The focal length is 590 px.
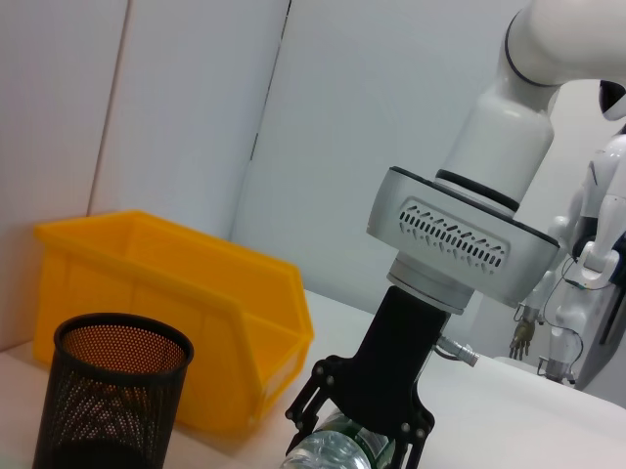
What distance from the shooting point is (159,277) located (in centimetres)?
45.0

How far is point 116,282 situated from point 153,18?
250 mm

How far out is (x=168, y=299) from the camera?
0.452 meters

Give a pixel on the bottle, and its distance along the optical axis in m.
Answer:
(327, 449), 0.390 m

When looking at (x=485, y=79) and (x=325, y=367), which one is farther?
(x=485, y=79)

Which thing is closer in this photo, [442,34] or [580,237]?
[442,34]

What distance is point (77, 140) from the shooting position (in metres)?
0.508

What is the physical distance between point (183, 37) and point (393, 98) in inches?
13.45

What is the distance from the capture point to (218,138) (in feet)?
2.556

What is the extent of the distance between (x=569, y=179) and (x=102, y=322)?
8.368 ft

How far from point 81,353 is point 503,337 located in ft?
8.255

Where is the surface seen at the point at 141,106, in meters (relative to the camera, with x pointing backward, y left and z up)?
(-0.578, 0.160, 0.126)

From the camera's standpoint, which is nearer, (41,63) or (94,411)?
(94,411)

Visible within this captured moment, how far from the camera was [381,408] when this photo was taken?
41.2 cm

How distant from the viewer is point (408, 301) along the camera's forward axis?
16.01 inches

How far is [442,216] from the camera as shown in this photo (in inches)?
14.98

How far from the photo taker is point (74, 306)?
481 millimetres

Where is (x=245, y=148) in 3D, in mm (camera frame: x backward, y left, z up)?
(-890, 92, 133)
